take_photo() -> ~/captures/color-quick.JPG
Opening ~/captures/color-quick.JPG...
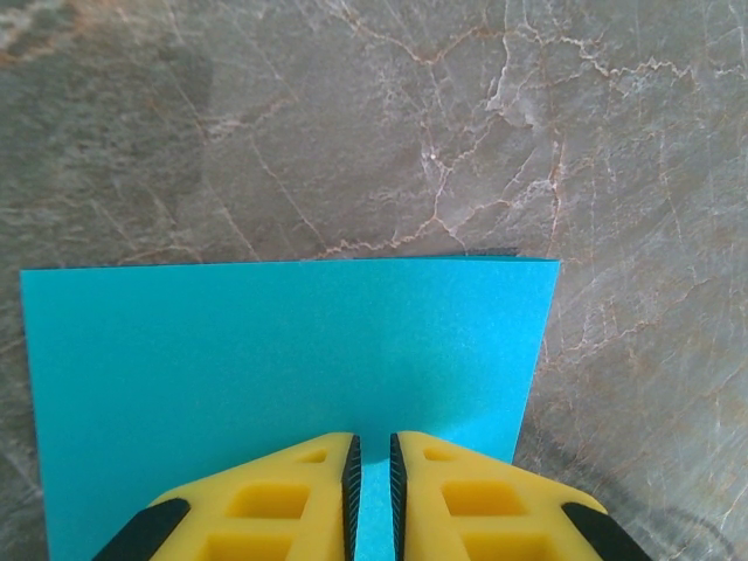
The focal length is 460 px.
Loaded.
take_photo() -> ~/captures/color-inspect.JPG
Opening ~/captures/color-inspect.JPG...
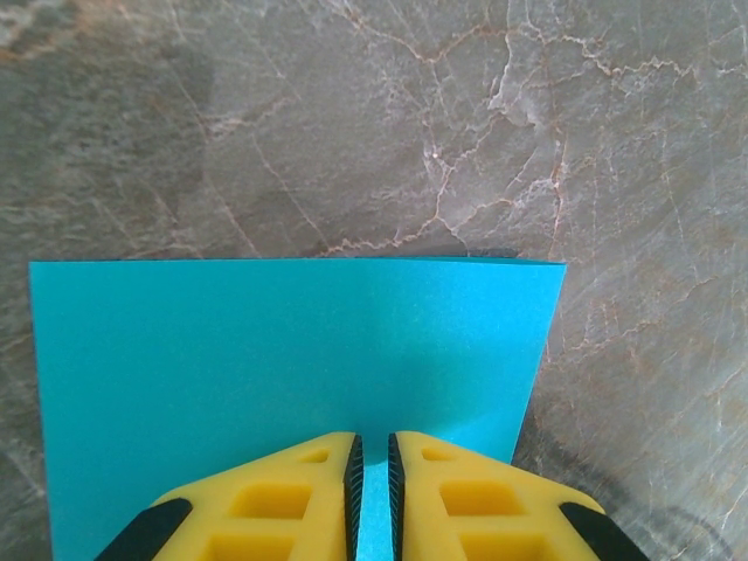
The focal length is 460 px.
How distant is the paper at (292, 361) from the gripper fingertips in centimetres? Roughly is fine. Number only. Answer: 3
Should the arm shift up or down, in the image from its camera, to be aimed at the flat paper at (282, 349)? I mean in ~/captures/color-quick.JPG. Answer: up
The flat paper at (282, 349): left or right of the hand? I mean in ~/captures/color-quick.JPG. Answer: left
